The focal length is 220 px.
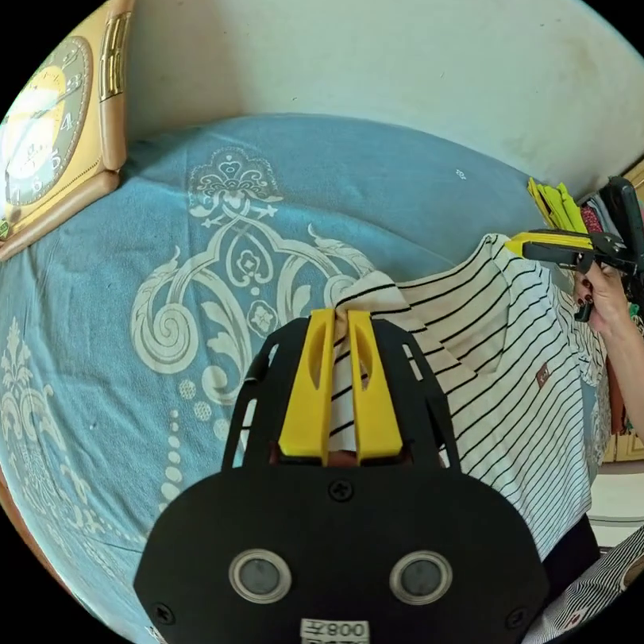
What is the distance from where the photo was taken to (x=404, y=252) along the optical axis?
34.6cm

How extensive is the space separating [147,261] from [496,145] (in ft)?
3.885

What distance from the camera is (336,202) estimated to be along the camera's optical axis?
1.153 feet

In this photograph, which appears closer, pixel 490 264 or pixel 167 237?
pixel 167 237

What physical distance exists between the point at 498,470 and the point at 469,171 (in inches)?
30.28

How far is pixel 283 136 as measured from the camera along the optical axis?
0.384 m

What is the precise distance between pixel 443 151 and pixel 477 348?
58.6 centimetres

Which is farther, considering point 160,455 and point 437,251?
point 437,251

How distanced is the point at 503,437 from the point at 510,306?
0.266 meters

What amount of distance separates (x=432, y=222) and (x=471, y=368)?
11.14 inches

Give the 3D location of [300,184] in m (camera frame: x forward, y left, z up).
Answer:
(0.350, 0.041, 0.239)

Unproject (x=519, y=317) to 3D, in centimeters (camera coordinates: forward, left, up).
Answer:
(36.5, -42.4, 1.0)

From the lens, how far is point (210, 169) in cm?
33.0

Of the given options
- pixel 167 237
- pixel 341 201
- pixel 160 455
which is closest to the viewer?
pixel 160 455

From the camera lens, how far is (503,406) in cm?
30.4

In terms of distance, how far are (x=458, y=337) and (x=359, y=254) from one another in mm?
207

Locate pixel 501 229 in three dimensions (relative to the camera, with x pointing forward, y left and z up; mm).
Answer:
(441, -467, 245)

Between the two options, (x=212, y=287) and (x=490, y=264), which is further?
(x=490, y=264)

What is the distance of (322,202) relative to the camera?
34.7 cm

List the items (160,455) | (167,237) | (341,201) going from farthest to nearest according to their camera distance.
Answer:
(341,201) → (167,237) → (160,455)

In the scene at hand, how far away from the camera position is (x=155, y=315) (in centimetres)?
25.7

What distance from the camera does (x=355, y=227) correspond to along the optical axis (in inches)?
13.47

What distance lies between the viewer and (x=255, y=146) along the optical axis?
1.193 feet
